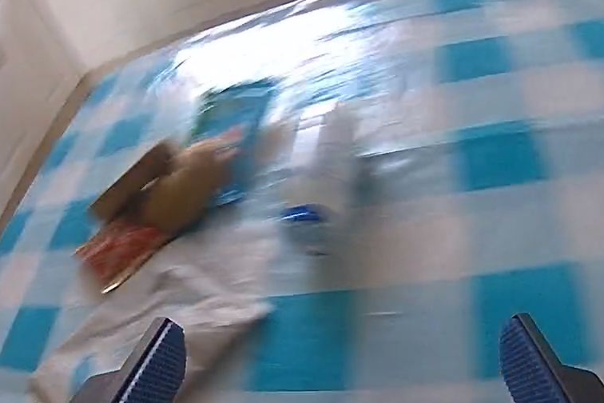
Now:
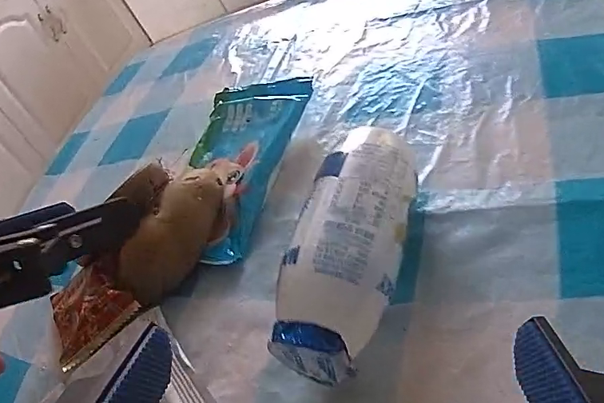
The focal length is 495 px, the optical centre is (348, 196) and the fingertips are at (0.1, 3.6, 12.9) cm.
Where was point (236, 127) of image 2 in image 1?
[221, 115]
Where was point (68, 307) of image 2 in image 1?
[98, 252]
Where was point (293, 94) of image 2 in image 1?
[262, 92]
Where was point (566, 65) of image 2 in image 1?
[465, 59]
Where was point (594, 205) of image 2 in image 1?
[487, 140]
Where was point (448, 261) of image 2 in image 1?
[387, 181]
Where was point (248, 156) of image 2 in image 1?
[234, 134]
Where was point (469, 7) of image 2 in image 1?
[390, 25]
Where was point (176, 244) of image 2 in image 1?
[188, 194]
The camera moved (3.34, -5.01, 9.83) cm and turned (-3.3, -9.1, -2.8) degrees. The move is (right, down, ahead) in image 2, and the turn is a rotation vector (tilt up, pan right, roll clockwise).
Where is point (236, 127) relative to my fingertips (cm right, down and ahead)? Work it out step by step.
Match in image 1: (221, 115)
Lens distortion: small
With the camera's turn undone = (221, 115) rotated by (3.3, 9.1, 2.8) degrees = (306, 84)
Disparity in x = 306 - 236 = 70 px
Pixels from centre = 306 - 348 = -42 px
Depth = (focal length × move right - pixels from centre × move ahead) / disparity = (495 × 3.34 - (-42) × 9.83) / 70 = (1653.3 - (-412.86)) / 70 = 2066.16 / 70 = 29.5 cm
Right of the camera ≈ -6.8 cm
Down from the camera ≈ -4.2 cm
Offset = (right, down, depth) - fingertips = (-6.8, -4.2, 29.5) - (0.1, 3.6, 12.9) = (-6.9, -7.8, 16.6) cm
If I closed now, would that point be between the fingertips? no
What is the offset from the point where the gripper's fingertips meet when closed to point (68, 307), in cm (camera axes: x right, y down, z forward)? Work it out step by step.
Match in image 1: (98, 252)
Lens distortion: too large to triangulate
Estimated depth ≈ 23.3 cm
Right of the camera ≈ -15.3 cm
Down from the camera ≈ 6.1 cm
Offset = (right, down, depth) - fingertips = (-15.3, 6.1, 23.3) - (0.1, 3.6, 12.9) = (-15.4, 2.5, 10.4) cm
If I closed now, would that point be between the fingertips? no
